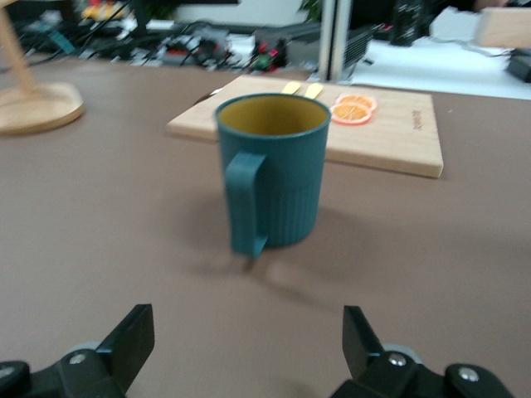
[request] Give a pixel on the cup, and its distance along the optical axis in millimetres. Return JSON.
[reply] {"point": [271, 174], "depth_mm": 209}
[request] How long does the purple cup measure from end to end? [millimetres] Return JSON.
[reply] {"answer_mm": null}
